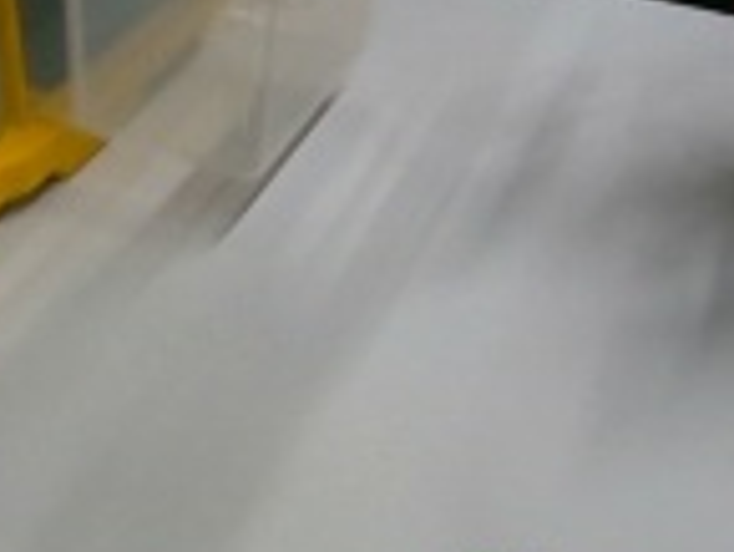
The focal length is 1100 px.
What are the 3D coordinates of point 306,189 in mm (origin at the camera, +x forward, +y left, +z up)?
(415, 23, 33)

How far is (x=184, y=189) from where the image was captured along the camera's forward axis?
0.408 m

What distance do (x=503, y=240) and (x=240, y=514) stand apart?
15.4cm

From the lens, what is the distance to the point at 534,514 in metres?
0.305

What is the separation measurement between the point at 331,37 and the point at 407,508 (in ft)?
0.609

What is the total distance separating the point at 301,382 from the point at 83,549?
0.084 m

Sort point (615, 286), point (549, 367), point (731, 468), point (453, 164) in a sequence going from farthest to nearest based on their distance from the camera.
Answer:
point (453, 164)
point (615, 286)
point (549, 367)
point (731, 468)

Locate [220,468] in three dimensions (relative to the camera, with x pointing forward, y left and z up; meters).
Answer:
(0.308, 0.041, -0.054)

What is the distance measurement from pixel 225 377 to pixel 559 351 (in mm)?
108

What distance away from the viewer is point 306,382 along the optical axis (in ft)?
1.104

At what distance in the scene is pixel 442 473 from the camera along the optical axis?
314mm

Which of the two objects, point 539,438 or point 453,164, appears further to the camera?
point 453,164

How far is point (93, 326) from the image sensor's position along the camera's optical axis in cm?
34.8

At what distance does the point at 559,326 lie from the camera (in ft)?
1.204

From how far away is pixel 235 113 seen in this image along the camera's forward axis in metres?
0.360

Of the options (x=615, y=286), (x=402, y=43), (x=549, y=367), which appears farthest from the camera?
(x=402, y=43)

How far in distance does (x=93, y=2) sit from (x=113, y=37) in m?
0.013

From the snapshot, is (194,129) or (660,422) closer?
(660,422)

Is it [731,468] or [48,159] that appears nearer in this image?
[731,468]

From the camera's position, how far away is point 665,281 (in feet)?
1.281

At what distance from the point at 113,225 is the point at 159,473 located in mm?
115

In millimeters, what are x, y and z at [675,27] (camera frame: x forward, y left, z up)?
(544, -153, 123)

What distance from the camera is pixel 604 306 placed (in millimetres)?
377
